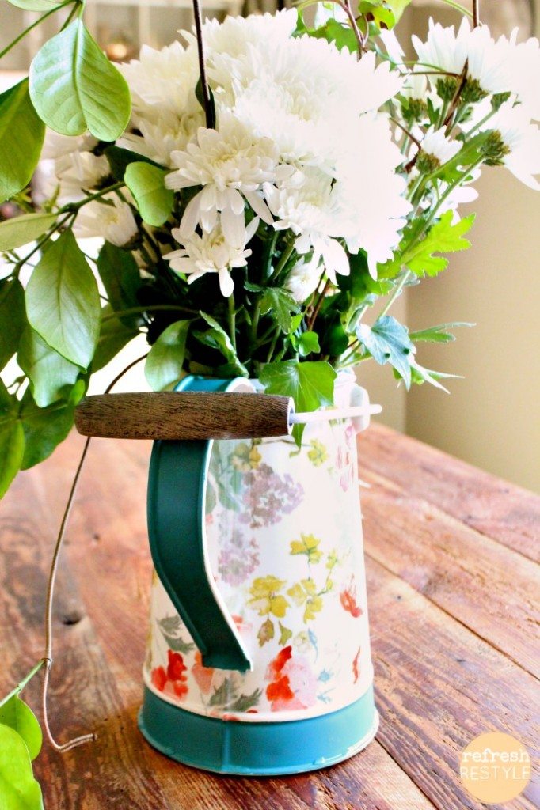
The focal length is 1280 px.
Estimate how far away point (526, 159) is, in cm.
70.8
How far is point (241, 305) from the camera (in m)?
0.708
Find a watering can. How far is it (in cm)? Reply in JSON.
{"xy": [250, 574], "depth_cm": 73.5}
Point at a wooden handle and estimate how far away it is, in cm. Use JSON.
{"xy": [184, 415], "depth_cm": 67.5}
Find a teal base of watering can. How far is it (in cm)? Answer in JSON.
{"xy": [257, 739], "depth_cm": 74.3}
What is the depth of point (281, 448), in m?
0.736
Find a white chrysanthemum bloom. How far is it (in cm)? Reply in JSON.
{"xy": [309, 96], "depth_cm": 65.8}
